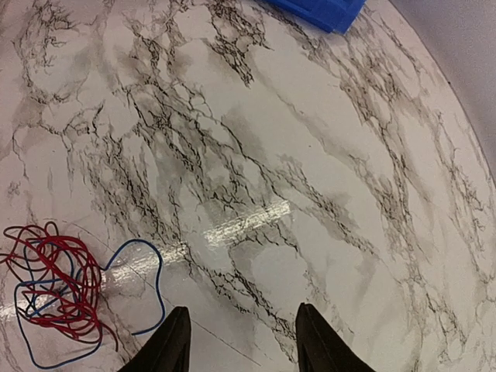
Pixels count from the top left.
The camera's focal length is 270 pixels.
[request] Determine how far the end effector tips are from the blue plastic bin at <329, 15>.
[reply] That's about 28.4 cm.
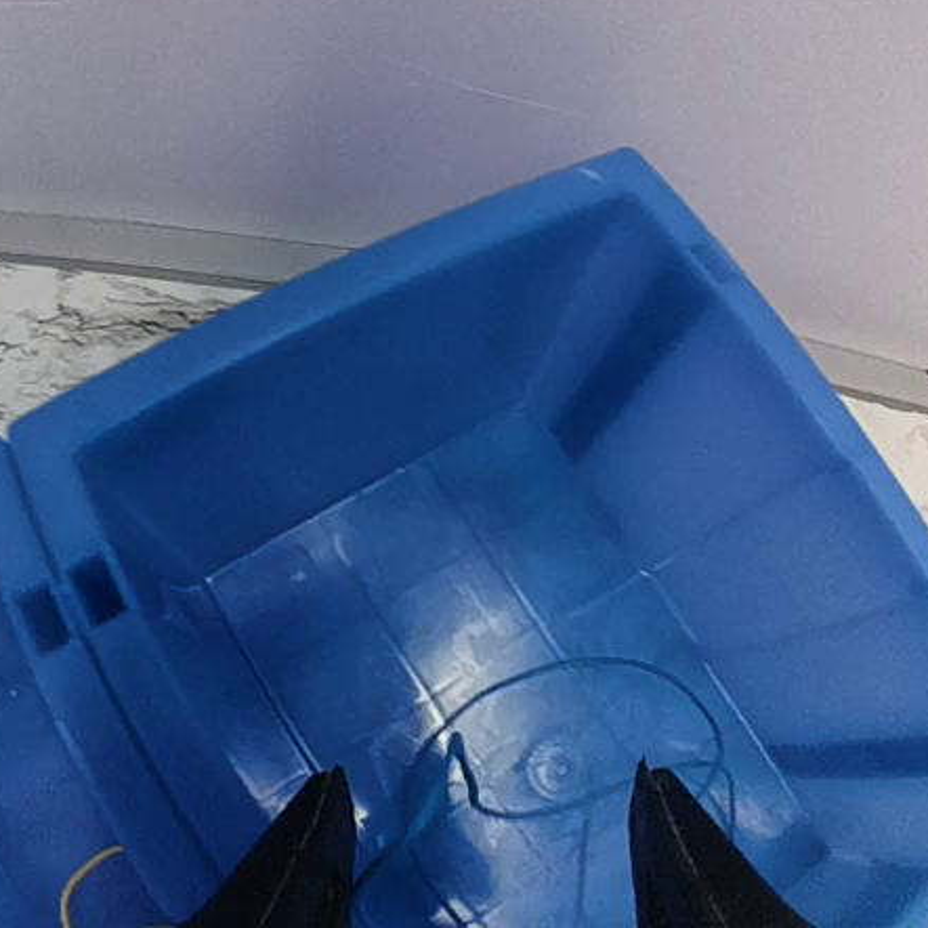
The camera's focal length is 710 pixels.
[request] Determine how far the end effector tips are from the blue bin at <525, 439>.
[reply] That's about 15.9 cm.
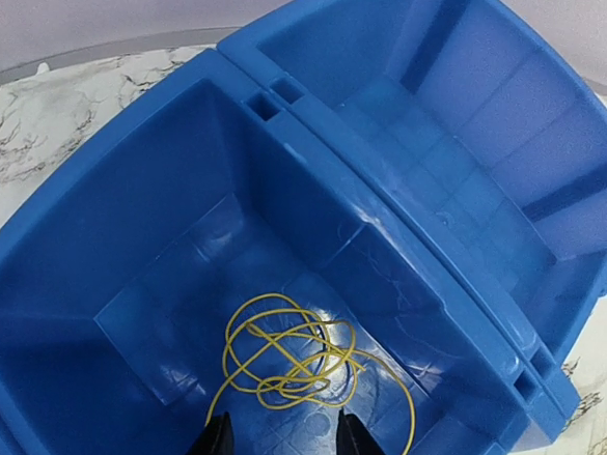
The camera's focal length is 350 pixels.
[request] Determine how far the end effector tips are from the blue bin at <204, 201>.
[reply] That's about 14.2 cm.
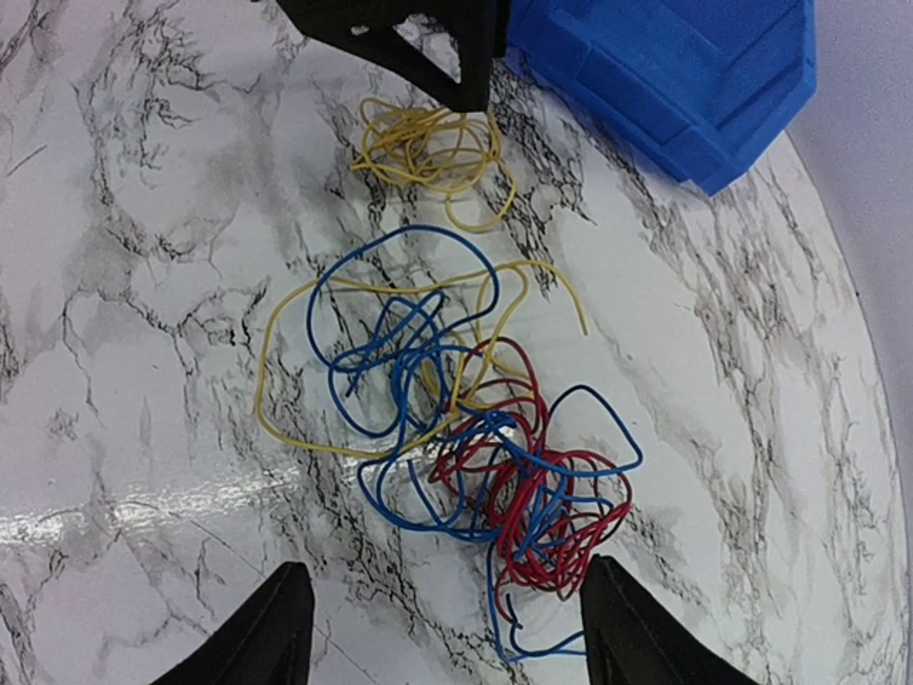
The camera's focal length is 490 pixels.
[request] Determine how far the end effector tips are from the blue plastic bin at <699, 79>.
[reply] That's about 41.1 cm.
